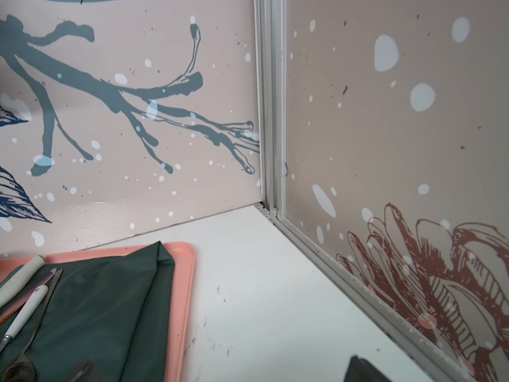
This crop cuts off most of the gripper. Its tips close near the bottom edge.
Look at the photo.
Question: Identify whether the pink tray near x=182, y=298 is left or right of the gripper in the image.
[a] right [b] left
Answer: b

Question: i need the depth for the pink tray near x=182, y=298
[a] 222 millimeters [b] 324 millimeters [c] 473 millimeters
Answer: b

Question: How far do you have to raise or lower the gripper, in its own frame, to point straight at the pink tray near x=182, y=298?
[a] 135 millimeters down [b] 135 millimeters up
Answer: a

